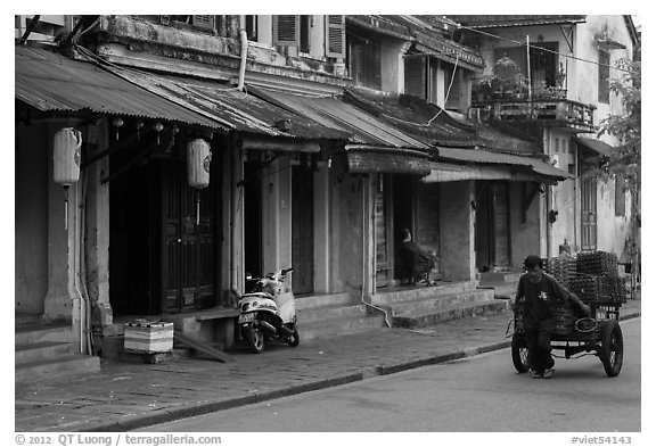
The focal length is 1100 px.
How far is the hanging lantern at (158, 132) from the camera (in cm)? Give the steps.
Edges: (155, 122), (160, 143)
Actual span ≈ 25.7 cm
Apparent span = √((160 - 155)² + (143 - 122)²) = 22 px
Depth = focal length × actual span / apparent span = 1100 × 25.7 / 22 = 1285.0 cm
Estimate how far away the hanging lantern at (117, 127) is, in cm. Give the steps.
Edges: (121, 118), (115, 140)
Actual span ≈ 26.3 cm
Apparent span = √((121 - 115)² + (140 - 118)²) = 23 px
Depth = focal length × actual span / apparent span = 1100 × 26.3 / 23 = 1257.8 cm
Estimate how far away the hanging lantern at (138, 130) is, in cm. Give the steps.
Edges: (141, 121), (136, 139)
Actual span ≈ 22.5 cm
Apparent span = √((141 - 136)² + (139 - 121)²) = 19 px
Depth = focal length × actual span / apparent span = 1100 × 22.5 / 19 = 1302.6 cm
